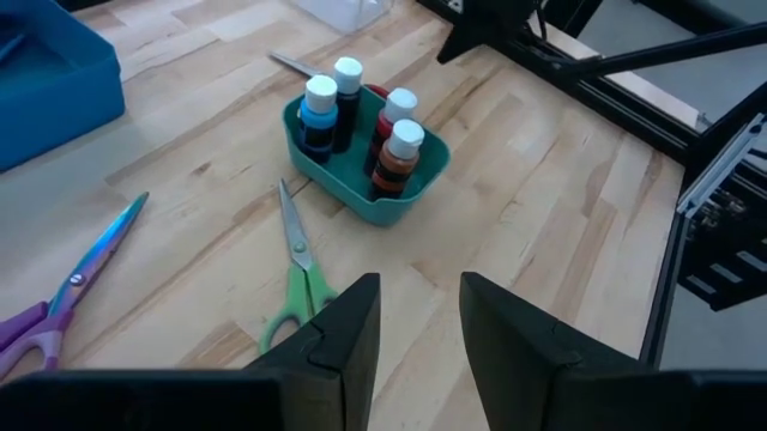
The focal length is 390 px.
In the gripper's forward direction, the gap from the tips to the small teal tray seen at (342,187) measures 250 millimeters.
Lining my fingers up with the scissors seen at (32,329) takes a sideways move of 254 millimeters to the left.
In the end effector frame, the vertical misalignment between the approach axis and the scissors seen at (32,329) is 106 millimeters down.
For the fingers to line up with the small teal tray seen at (342,187), the hand should shift 52 millimeters to the left.
